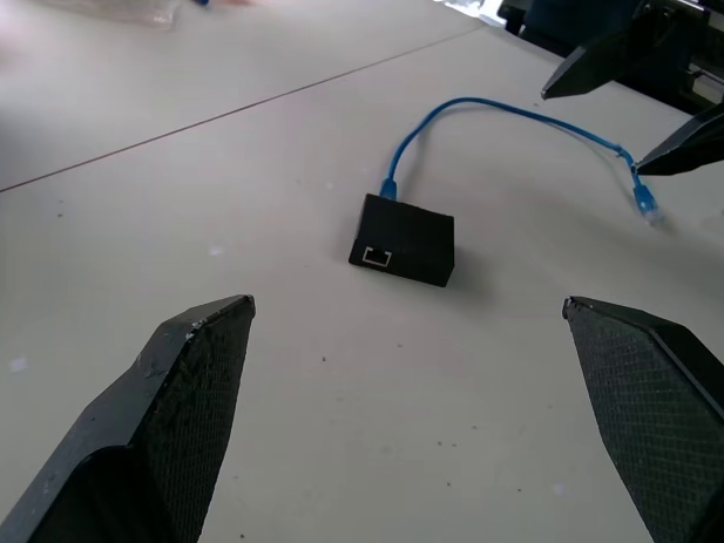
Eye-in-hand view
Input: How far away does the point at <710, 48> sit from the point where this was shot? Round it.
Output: The point at <710, 48> sits 23 centimeters from the camera.
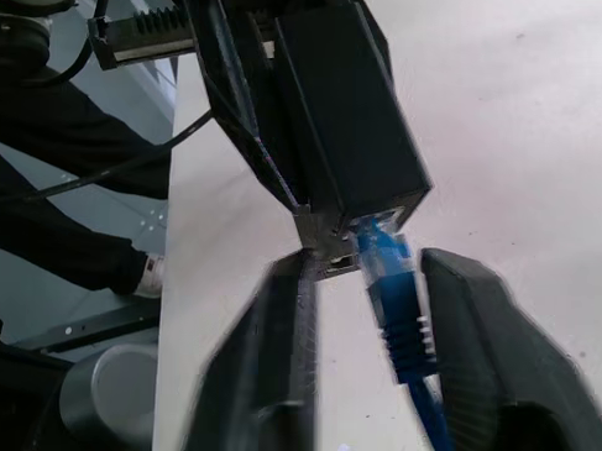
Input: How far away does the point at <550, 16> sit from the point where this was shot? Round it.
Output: The point at <550, 16> sits 30 centimeters from the camera.
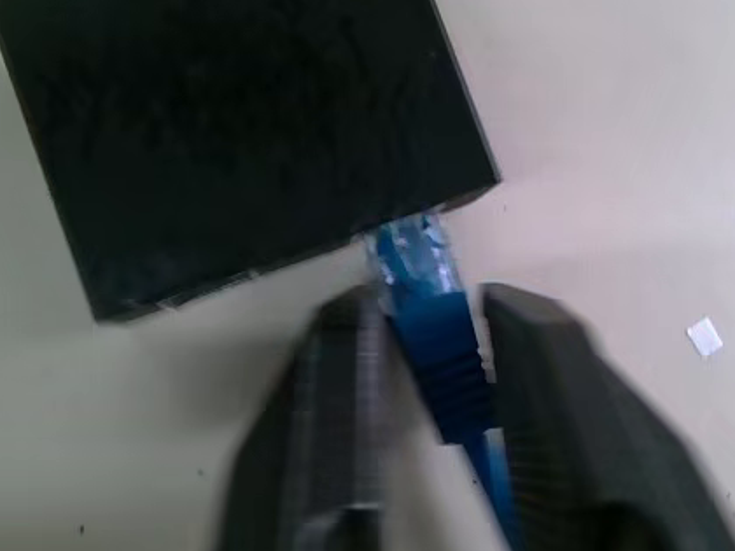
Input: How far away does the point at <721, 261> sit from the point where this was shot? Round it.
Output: The point at <721, 261> sits 12 centimeters from the camera.
